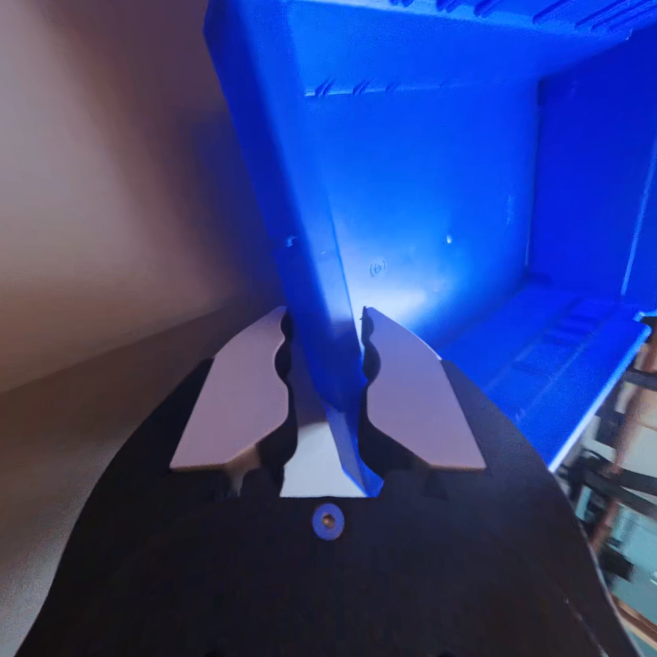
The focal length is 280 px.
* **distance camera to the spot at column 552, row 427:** 6 in
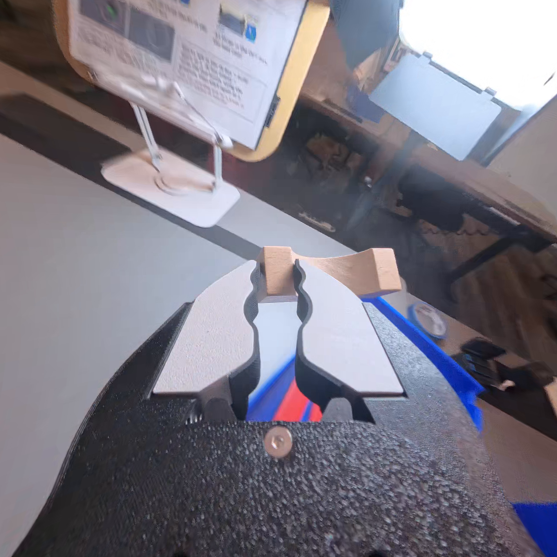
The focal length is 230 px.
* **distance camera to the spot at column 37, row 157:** 16 in
